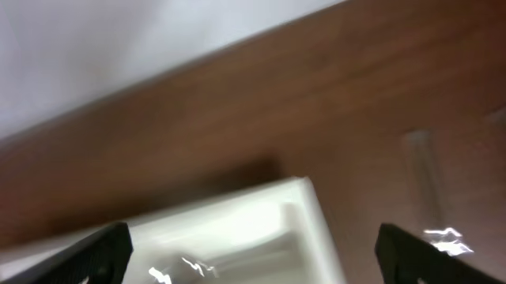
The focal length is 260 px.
[INFO] the spoon at (194, 267) camera depth: 34 centimetres
[INFO] lateral correction for the spoon at (194, 267): Left
[INFO] Own-frame vertical fingertip shift toward the spoon at (194, 267): Down
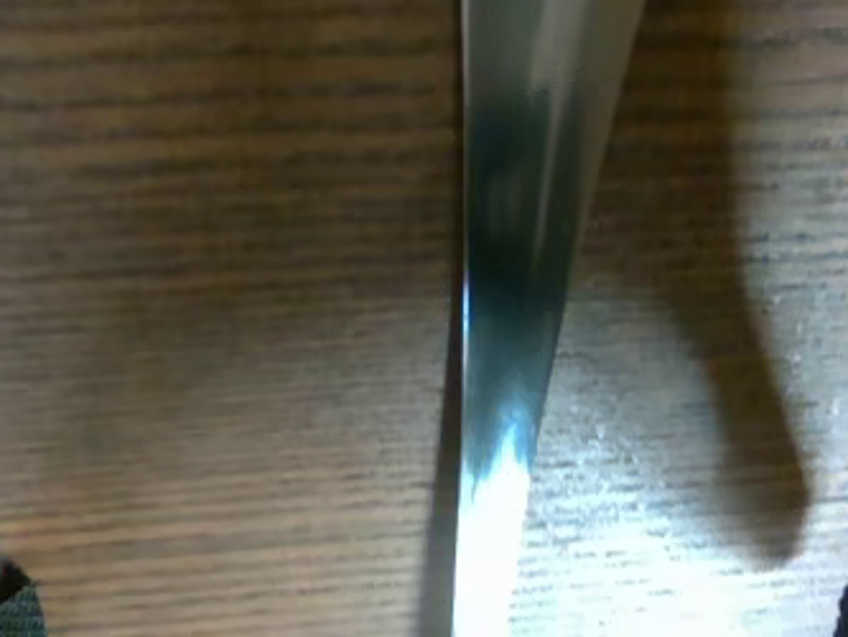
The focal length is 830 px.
[INFO] the steel handle at (497, 245) camera depth: 8 centimetres
[INFO] Own-frame vertical fingertip shift toward the steel handle at (497, 245): Up
